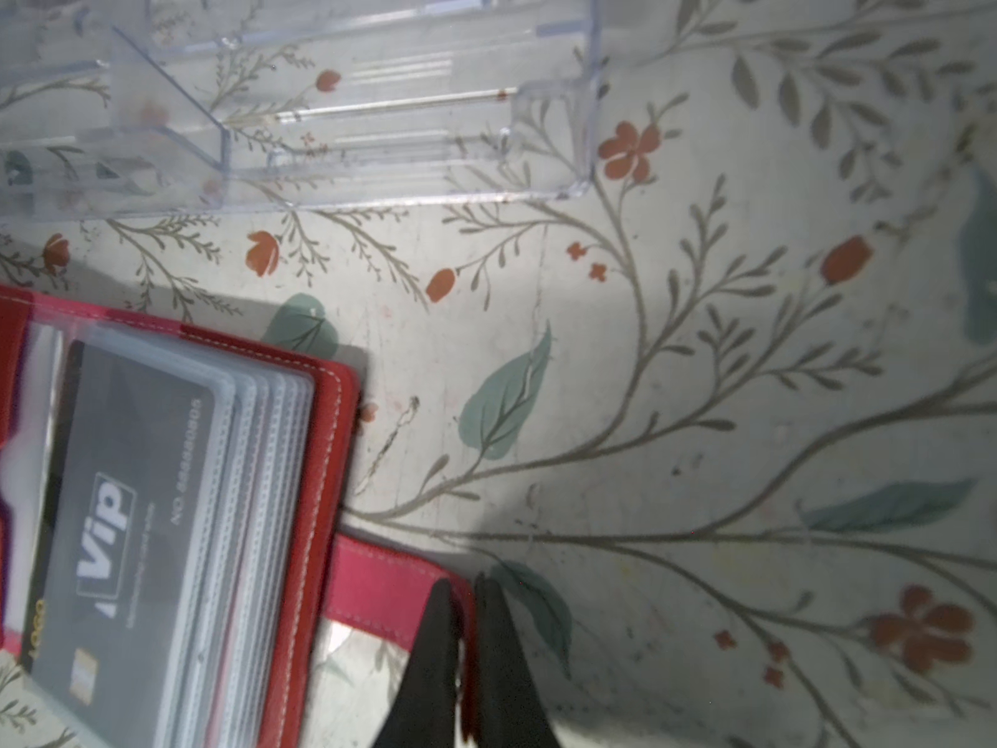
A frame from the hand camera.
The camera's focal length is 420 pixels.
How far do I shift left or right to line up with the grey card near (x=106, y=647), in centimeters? left 8.8
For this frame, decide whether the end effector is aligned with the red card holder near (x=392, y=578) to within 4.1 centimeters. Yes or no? yes
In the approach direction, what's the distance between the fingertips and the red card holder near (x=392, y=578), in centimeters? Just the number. 0.9
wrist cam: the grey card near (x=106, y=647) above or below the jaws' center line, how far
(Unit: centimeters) down 1.3
